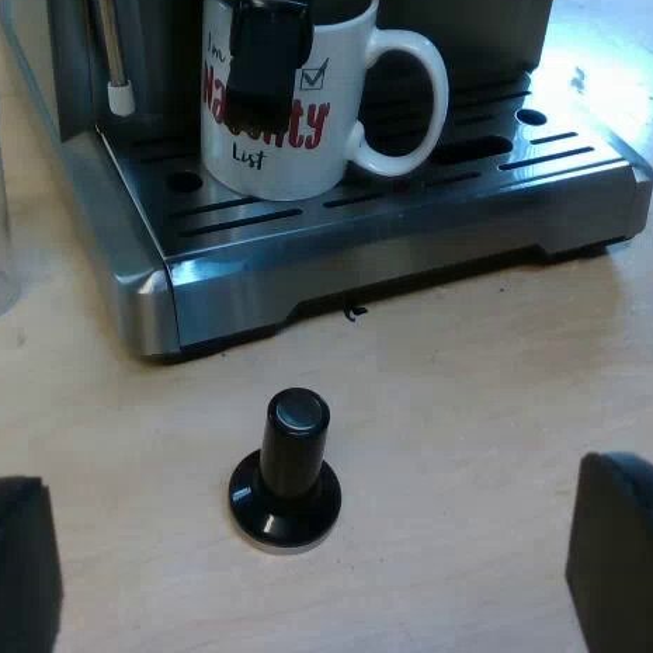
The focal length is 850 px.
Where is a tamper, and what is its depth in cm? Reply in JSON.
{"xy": [289, 464], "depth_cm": 33.6}
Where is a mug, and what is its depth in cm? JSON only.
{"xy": [339, 149], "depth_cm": 42.7}
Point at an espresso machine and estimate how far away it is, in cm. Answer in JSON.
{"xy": [129, 274], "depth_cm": 39.4}
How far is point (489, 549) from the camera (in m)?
0.38
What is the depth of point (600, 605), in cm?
11.2
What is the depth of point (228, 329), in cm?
42.0
